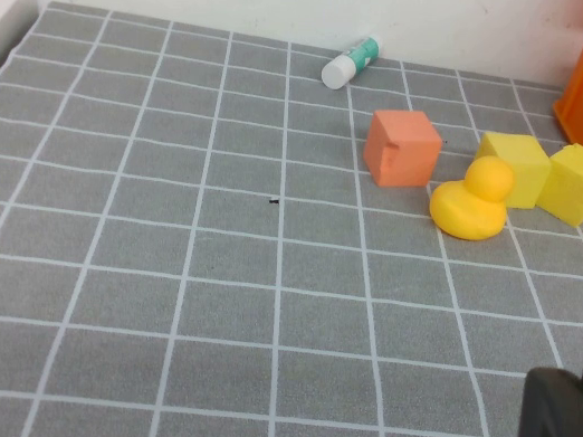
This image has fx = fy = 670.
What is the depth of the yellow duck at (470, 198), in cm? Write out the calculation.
Real size ~ 5.4 cm
Opposite edges: (461, 238), (480, 158)
Size in pixels = sqrt((480 - 461)**2 + (238 - 158)**2) = 82 px
Distance from the camera = focal length * real size / size in pixels = 670 * 5.4 / 82 = 44.1 cm
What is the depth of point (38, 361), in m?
0.30
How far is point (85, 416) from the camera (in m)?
0.29
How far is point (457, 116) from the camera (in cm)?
54.7
